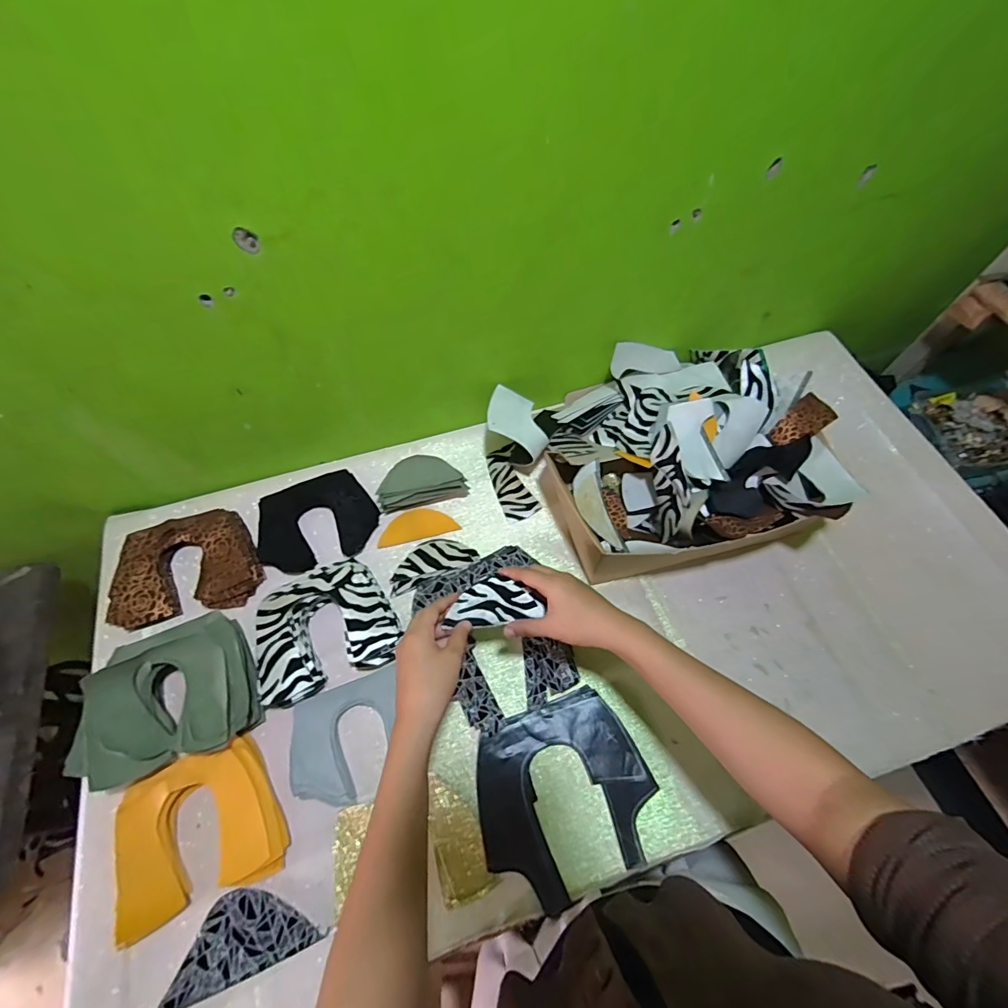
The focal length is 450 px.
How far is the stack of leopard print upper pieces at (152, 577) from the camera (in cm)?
60.0
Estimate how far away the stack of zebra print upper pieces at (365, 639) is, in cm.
55.7
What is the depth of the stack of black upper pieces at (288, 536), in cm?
63.5
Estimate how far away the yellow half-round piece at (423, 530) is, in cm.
64.8
